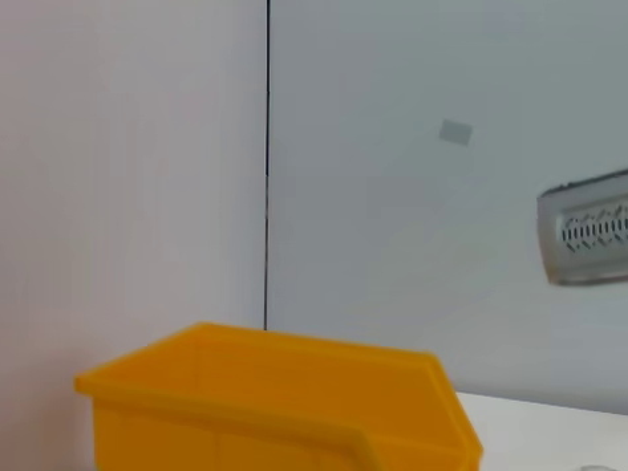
I want the one farther from the camera, the yellow bin at (274, 441) or the surface at (384, 142). Answer null if you can't see it. Answer: the surface at (384, 142)
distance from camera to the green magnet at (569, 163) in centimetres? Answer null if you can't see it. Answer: null
Based on this photo, what's the distance between the surface at (25, 380) and the surface at (596, 437) in centimetres? Answer: about 47.4 cm
What's the z-distance of the surface at (388, 101) from the camera in centimetres? Answer: about 80.9 cm
